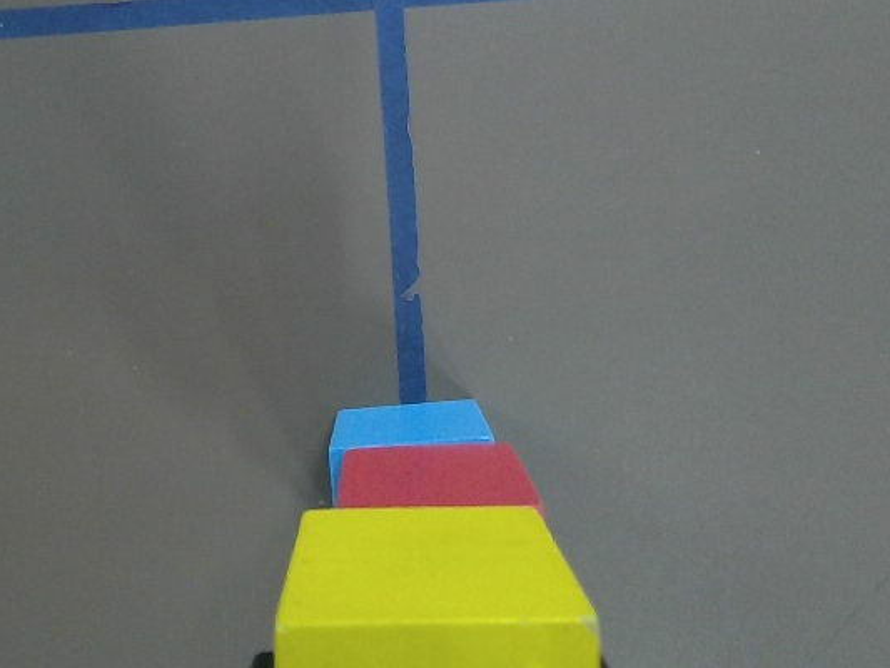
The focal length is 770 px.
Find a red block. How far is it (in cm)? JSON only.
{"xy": [475, 475], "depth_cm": 20.6}
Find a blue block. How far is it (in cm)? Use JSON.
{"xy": [436, 421], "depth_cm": 25.2}
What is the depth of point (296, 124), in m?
0.274
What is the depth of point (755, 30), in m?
0.270
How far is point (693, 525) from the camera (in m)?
0.283
